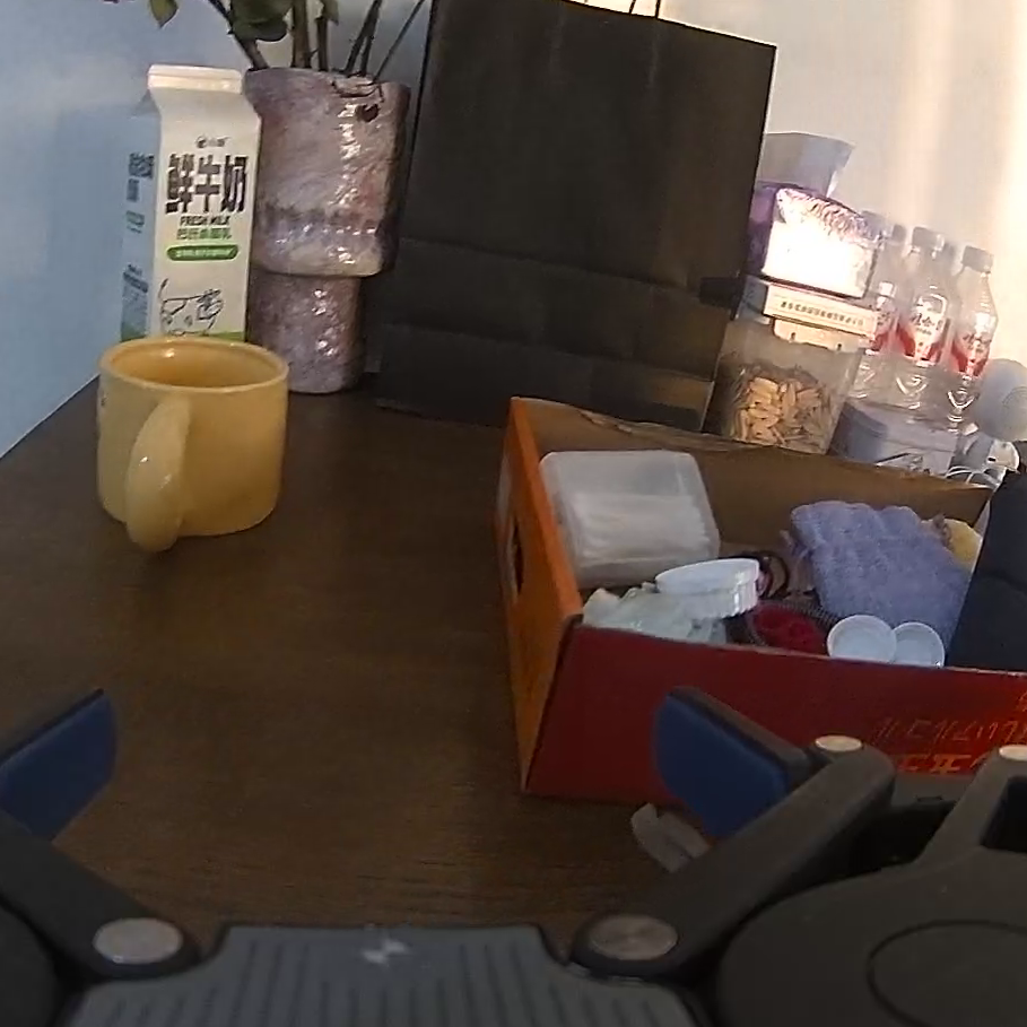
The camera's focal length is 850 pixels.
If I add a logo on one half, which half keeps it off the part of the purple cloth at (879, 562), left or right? left
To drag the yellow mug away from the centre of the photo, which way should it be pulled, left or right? left
